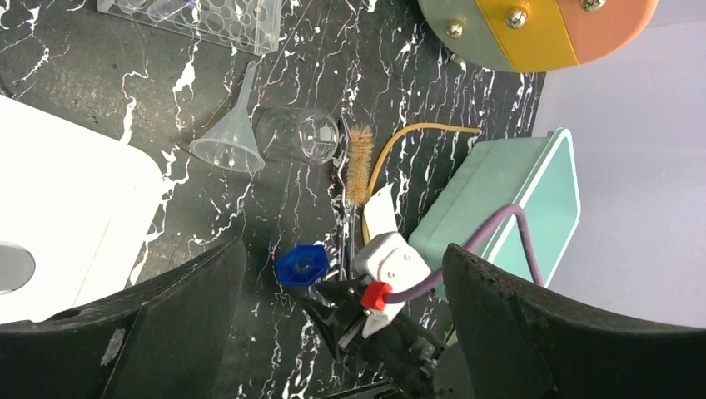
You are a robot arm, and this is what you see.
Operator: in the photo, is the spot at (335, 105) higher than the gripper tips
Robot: yes
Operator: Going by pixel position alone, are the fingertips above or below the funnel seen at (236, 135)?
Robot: below
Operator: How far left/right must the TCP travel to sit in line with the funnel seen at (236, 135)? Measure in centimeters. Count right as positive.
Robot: -9.0
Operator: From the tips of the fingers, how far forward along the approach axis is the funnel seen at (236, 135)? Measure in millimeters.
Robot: 156
